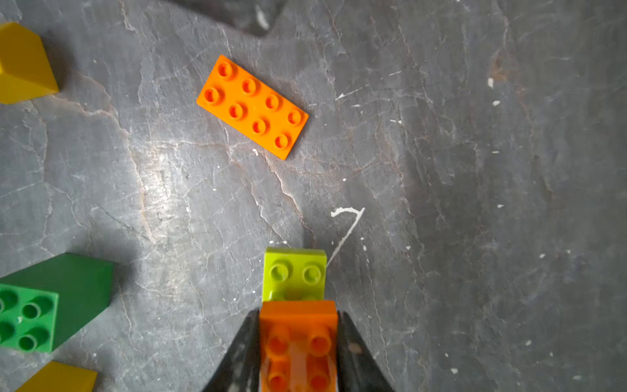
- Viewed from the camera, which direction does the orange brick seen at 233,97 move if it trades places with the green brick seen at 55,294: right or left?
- Left
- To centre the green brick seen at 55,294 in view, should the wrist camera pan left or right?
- Left
